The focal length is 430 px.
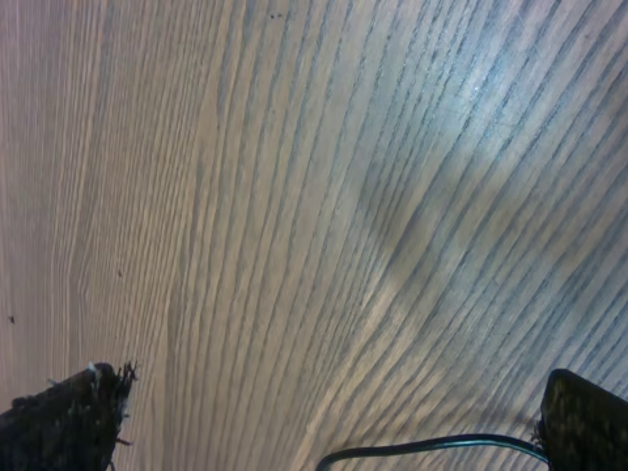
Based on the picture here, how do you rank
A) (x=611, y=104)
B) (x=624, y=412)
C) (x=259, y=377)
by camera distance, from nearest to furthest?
(x=624, y=412) → (x=611, y=104) → (x=259, y=377)

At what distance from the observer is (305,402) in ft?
0.821

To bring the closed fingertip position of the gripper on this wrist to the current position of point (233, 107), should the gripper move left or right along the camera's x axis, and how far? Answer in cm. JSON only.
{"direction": "left", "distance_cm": 4.7}

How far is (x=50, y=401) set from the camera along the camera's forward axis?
0.077m

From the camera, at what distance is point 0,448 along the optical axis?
6.6 centimetres

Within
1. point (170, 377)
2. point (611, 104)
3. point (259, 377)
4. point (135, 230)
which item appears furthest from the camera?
point (170, 377)

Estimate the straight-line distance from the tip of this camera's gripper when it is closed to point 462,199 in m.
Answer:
0.110

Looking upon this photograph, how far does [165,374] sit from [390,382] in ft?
0.578

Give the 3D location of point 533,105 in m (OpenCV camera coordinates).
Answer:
(0.082, -0.049, 0.153)

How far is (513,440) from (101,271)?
0.942 ft

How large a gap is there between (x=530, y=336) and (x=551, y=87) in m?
0.101

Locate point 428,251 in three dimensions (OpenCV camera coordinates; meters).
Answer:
(0.052, 0.007, 0.188)

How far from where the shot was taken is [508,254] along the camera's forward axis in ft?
0.560

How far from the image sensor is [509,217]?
16.7cm

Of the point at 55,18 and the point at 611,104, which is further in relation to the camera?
the point at 55,18

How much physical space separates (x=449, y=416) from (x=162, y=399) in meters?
0.217

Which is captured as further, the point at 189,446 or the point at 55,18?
the point at 189,446

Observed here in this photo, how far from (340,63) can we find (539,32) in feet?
0.262

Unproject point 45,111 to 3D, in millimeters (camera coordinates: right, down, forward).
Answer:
(-186, -86, 303)

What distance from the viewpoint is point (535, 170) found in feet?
0.518

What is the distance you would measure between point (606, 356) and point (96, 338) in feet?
1.133

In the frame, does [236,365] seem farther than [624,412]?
Yes

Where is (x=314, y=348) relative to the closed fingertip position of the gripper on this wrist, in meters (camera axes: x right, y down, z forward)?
(-0.005, 0.028, 0.141)

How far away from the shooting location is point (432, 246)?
18.7 centimetres

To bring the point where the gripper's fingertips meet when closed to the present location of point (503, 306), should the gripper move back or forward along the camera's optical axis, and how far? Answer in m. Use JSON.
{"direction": "forward", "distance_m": 0.083}

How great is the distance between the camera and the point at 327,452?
9.90 inches

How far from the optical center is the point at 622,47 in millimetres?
135
